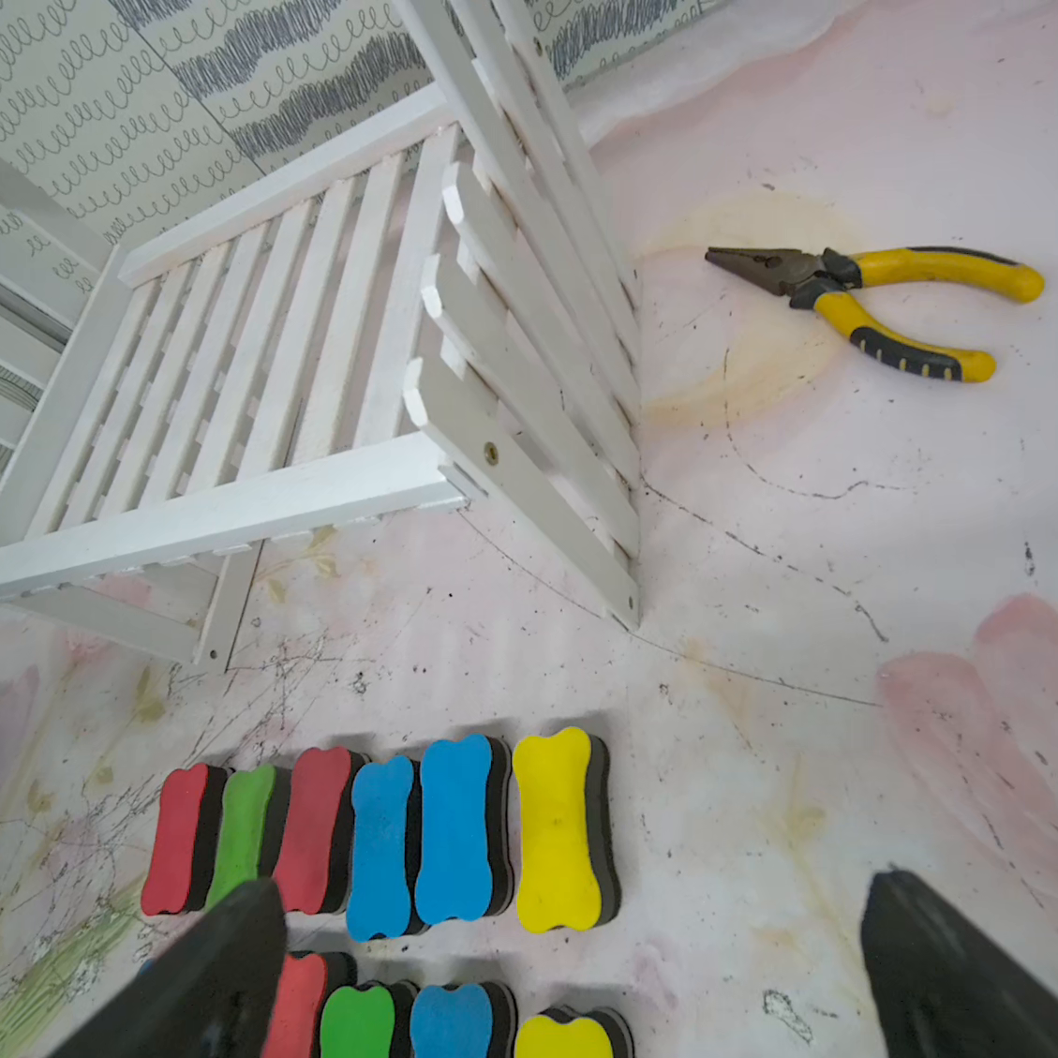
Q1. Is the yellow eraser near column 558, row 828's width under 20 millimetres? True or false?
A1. false

